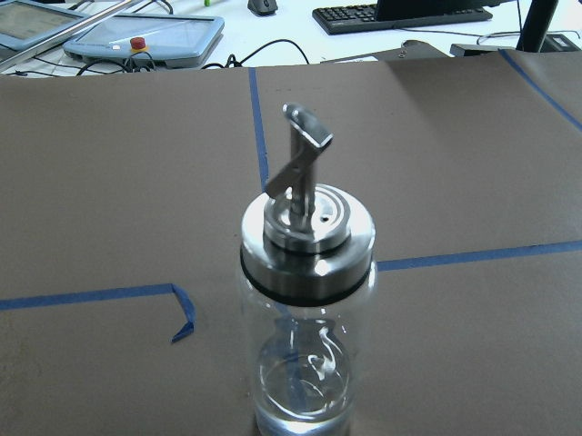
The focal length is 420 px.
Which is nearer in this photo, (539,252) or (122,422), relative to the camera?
(122,422)

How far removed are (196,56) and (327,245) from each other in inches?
30.88

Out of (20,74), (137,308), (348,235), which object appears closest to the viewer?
(348,235)

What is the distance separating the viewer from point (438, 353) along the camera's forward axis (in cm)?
29.8

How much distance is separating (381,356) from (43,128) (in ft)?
1.532

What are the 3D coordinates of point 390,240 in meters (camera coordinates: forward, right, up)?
(0.379, 0.089, -0.021)

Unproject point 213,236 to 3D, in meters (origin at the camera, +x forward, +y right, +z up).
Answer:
(0.379, -0.071, -0.018)

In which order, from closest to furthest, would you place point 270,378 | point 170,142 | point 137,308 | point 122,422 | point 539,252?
point 270,378, point 122,422, point 137,308, point 539,252, point 170,142

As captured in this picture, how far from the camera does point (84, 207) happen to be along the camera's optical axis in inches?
15.95

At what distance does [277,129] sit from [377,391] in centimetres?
33.1

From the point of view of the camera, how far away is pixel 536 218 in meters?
0.403

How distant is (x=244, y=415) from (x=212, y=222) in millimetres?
179

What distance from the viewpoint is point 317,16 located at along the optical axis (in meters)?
1.051

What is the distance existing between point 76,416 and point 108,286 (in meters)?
0.102

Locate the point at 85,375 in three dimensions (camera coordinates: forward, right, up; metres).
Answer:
(0.283, -0.139, -0.107)

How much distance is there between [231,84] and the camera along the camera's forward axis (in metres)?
0.599

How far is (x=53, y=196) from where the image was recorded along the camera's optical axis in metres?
0.417

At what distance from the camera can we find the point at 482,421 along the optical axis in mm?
265

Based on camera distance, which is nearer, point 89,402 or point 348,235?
point 348,235

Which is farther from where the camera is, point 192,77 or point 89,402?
point 192,77

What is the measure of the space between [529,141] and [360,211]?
0.429 meters

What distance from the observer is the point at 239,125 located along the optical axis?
20.38 inches

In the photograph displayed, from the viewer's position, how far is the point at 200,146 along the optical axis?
48.3 centimetres
